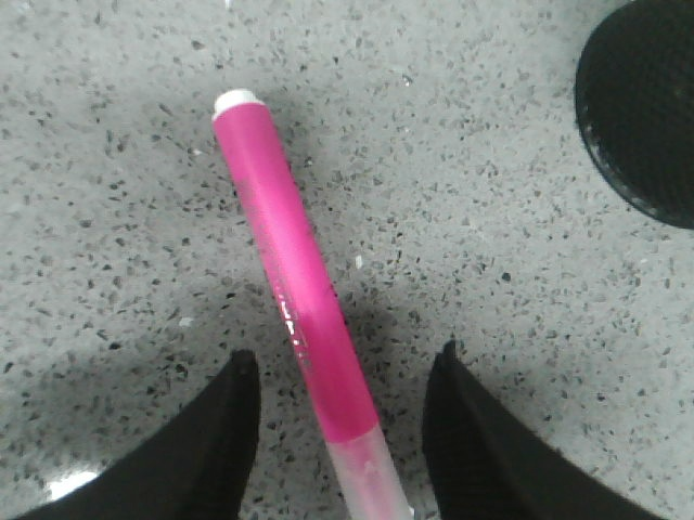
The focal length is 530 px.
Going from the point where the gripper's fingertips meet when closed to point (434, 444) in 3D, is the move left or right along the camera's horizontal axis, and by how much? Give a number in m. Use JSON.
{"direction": "right", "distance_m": 0.017}

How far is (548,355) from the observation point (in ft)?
0.532

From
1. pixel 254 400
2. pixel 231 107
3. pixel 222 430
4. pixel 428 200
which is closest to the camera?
pixel 222 430

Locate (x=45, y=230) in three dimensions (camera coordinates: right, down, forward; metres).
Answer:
(-0.080, -0.002, 0.143)

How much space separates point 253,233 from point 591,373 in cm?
11.0

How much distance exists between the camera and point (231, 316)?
0.486 ft

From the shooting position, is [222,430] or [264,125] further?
[264,125]

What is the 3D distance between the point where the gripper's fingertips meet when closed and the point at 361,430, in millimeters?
26

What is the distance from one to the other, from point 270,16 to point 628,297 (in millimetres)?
140

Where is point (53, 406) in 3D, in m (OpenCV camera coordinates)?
(-0.075, 0.043, 0.137)

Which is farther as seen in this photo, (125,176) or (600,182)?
(600,182)

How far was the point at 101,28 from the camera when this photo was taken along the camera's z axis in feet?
0.500

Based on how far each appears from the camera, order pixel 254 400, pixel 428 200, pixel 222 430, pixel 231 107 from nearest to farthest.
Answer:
pixel 222 430 < pixel 254 400 < pixel 231 107 < pixel 428 200

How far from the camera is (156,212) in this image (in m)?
0.148

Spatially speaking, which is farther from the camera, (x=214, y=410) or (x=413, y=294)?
(x=413, y=294)

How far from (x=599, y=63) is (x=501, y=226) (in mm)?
60

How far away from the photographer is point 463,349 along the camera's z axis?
0.158 meters

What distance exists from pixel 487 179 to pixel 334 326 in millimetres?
68

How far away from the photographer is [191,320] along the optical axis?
0.479ft

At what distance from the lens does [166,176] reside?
0.492 feet

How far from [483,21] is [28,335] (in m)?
0.161

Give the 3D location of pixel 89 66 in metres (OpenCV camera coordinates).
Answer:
(-0.072, -0.048, 0.150)

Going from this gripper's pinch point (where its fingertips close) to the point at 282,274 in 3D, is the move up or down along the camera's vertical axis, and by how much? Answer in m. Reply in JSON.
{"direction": "up", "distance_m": 0.024}

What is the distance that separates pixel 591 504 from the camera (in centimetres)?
6.5

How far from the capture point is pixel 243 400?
9.5 cm

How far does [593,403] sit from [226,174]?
12.9 centimetres

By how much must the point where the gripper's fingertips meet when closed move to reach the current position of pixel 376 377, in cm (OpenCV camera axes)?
(0.9, 0.7, 3.7)
